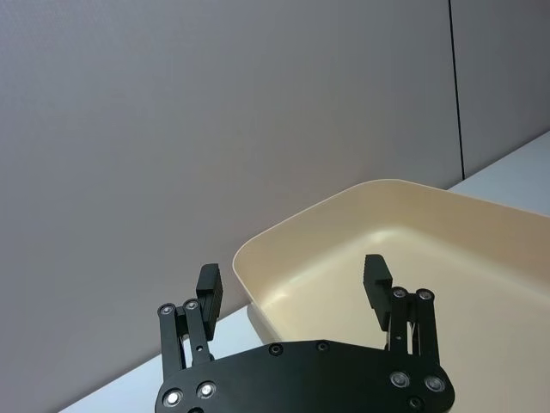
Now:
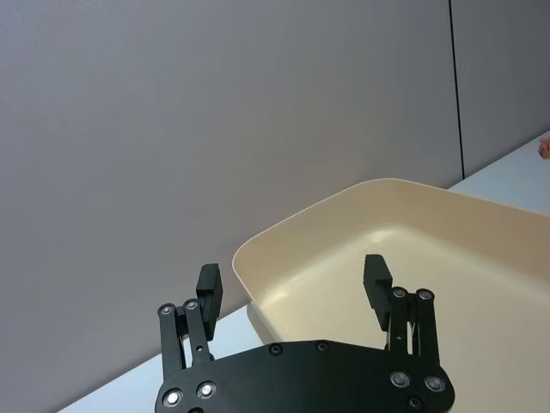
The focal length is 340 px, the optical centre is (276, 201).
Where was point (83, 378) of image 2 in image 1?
[84, 378]
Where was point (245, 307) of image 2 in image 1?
[245, 307]
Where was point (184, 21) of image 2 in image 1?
[185, 22]
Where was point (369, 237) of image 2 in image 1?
[369, 238]
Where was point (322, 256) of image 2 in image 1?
[322, 257]
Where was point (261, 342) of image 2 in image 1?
[261, 342]
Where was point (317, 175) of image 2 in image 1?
[317, 175]
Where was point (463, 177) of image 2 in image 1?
[463, 177]
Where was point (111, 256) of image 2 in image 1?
[111, 256]
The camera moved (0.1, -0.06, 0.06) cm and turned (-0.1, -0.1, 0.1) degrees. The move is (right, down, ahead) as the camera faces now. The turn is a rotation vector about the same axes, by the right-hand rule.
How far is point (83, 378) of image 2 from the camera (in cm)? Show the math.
In image 1: (84, 378)
Lens distortion: small
Corrected for the turn = (84, 378) rotated by (0.1, 0.1, -0.1) degrees = (85, 377)
Parallax in x = 85 - 83 = 2 px, too small to triangulate
Depth by eye ≈ 35.6 cm
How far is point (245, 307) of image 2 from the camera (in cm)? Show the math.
In image 1: (245, 307)
Lens distortion: small
Corrected for the turn = (245, 307) rotated by (0.1, 0.1, -0.1) degrees = (246, 306)
Parallax in x = 246 - 245 = 1 px, too small to triangulate
Depth by eye ≈ 42.0 cm
